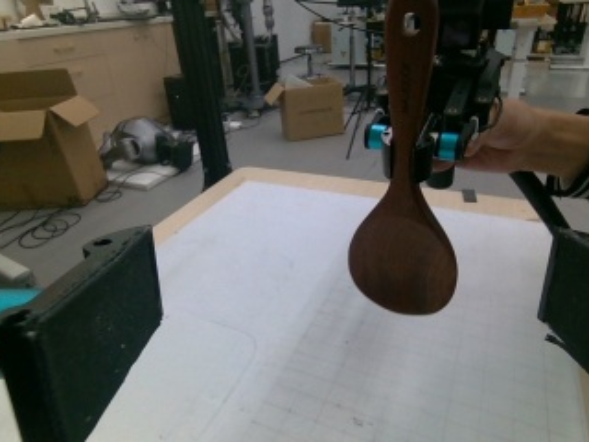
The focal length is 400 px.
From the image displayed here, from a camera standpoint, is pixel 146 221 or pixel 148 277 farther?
pixel 146 221

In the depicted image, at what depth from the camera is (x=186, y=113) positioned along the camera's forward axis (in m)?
3.24

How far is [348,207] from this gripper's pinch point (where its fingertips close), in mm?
521

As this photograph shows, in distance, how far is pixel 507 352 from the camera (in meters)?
0.36

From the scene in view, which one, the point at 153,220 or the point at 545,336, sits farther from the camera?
the point at 153,220

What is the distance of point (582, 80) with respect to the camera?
391.4cm

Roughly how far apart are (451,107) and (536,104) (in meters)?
3.75

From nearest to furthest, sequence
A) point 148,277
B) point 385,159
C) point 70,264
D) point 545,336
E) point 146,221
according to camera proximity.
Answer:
1. point 148,277
2. point 385,159
3. point 545,336
4. point 70,264
5. point 146,221

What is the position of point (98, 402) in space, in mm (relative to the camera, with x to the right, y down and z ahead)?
(-33, 30, 68)

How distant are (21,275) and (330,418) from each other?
163.8 cm

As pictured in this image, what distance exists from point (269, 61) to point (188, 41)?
116.93 inches

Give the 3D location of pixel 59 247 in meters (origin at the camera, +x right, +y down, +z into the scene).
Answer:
(-1.064, 0.121, 1.846)

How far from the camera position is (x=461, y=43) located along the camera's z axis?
0.25m

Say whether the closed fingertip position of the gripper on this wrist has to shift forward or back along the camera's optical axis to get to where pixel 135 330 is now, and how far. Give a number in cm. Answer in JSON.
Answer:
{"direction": "back", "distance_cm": 3.2}

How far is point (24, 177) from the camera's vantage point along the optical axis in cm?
213.5

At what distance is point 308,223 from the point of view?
592 millimetres

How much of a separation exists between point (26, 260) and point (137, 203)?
0.59 m

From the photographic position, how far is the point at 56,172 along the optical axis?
2.11 m

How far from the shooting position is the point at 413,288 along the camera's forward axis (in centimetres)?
24.7

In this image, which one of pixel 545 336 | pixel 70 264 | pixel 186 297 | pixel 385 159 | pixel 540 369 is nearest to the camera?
pixel 385 159

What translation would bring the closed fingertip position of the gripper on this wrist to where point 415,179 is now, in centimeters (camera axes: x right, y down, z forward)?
(5.2, -3.0, 10.2)

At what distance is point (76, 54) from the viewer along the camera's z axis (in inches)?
105.93

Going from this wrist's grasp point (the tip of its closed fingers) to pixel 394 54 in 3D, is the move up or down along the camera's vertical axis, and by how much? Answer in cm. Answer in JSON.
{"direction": "up", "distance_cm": 8.4}

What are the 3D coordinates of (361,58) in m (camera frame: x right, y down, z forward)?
(0.826, -1.993, 4.844)

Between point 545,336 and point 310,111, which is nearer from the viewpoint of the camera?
point 545,336

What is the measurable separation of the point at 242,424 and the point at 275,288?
0.17 meters

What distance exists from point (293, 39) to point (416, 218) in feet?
16.43
